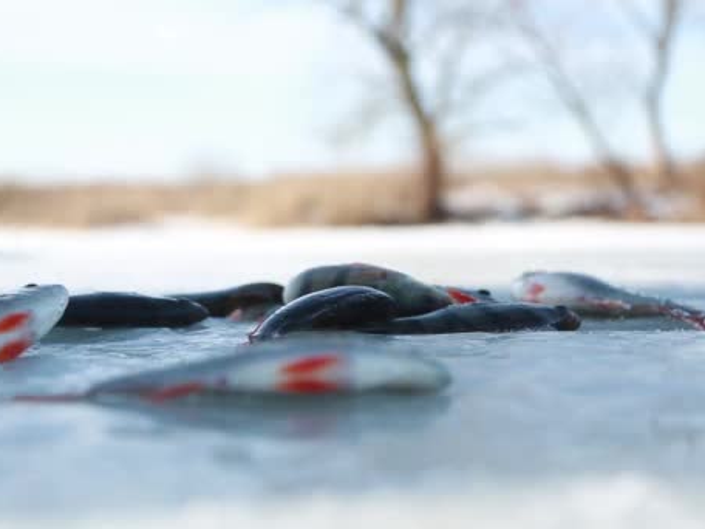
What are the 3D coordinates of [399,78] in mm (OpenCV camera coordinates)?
(713, -2817, 13204)

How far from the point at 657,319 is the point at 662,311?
0.05 metres

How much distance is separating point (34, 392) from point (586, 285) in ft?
7.29

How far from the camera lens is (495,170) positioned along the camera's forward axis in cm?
1510

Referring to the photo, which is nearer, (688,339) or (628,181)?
(688,339)

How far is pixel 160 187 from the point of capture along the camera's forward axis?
2083cm

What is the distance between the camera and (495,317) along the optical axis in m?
2.82

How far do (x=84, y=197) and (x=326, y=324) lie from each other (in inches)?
654

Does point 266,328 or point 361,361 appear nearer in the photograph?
point 361,361

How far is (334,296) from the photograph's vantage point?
265 centimetres

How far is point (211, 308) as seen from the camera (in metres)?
3.50

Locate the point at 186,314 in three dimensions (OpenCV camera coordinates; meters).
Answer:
(-0.59, 0.18, 3.13)

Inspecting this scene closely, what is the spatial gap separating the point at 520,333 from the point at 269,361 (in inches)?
49.0

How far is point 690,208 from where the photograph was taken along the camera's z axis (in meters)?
13.6

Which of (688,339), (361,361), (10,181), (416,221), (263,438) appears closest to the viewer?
(263,438)

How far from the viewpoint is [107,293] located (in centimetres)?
312

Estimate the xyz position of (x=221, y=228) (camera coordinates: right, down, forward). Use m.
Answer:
(-2.06, -0.57, 13.83)

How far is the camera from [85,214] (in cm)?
1615

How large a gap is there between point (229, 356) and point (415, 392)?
0.38 meters

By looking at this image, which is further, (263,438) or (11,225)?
(11,225)

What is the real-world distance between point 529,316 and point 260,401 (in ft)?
4.62

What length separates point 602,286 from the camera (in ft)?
11.1

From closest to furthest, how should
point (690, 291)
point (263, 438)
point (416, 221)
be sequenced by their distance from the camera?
1. point (263, 438)
2. point (690, 291)
3. point (416, 221)
